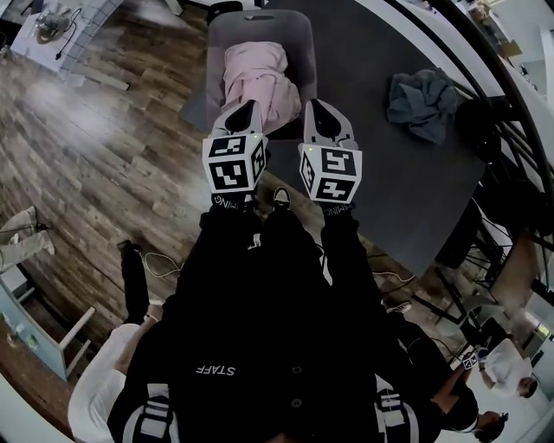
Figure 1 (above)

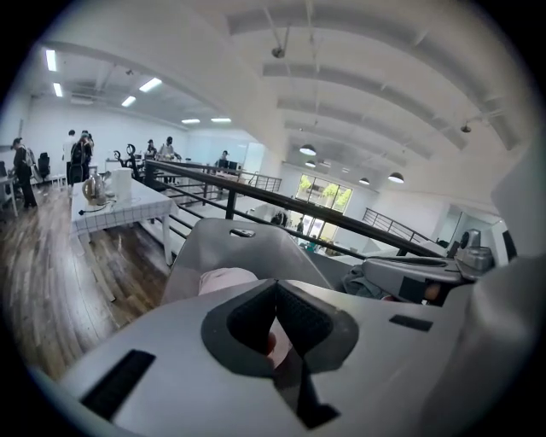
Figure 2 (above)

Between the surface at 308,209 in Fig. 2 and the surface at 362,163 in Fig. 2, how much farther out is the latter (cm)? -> 472
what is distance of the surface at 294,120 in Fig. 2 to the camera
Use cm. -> 458
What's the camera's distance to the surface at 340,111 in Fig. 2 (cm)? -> 315
